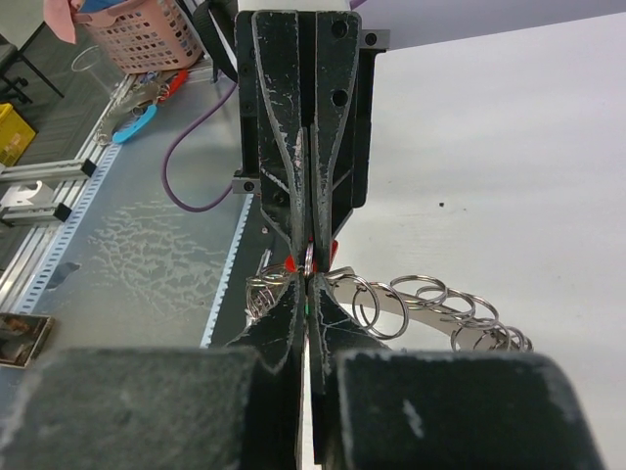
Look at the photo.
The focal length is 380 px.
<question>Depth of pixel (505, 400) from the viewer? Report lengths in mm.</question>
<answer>32 millimeters.</answer>
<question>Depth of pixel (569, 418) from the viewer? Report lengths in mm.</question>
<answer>31 millimeters.</answer>
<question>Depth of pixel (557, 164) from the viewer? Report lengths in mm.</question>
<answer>468 millimeters.</answer>
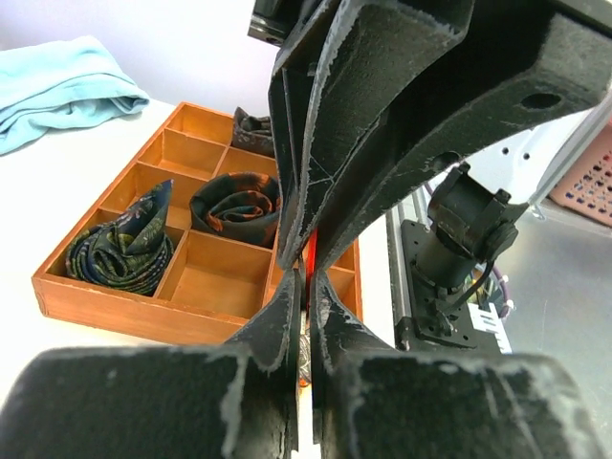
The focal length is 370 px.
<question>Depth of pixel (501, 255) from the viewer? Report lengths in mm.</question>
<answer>550 millimeters.</answer>
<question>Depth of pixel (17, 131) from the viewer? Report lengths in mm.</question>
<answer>426 millimeters.</answer>
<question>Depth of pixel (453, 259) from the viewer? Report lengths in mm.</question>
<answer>411 millimeters.</answer>
